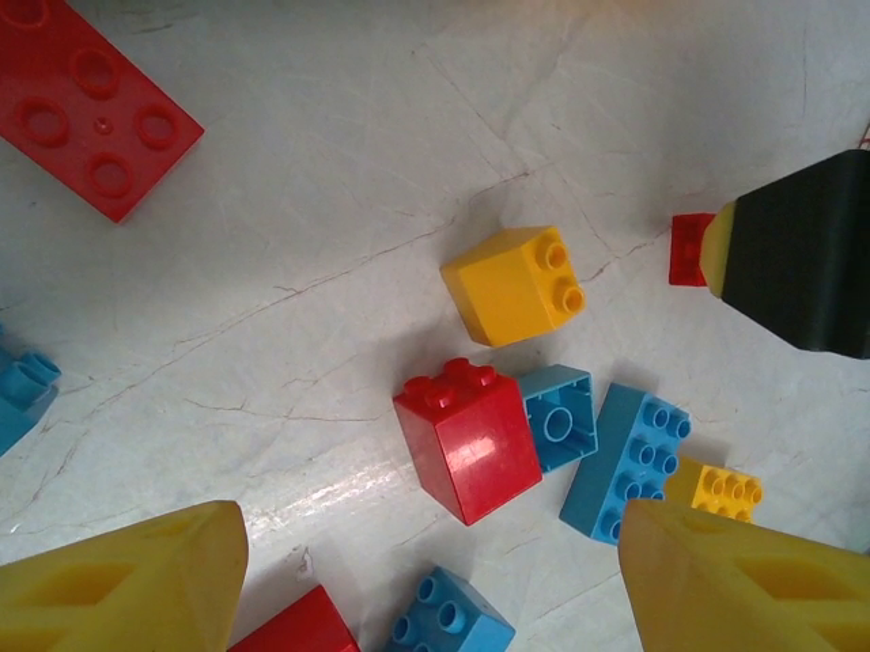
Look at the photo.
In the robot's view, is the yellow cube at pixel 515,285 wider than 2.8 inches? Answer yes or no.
No.

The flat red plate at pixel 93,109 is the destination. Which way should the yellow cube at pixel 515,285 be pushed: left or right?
Left.

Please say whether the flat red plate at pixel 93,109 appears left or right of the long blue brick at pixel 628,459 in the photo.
Left.

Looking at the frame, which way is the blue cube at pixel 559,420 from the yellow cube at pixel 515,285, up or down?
Down.

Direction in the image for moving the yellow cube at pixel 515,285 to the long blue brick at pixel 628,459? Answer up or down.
Down.

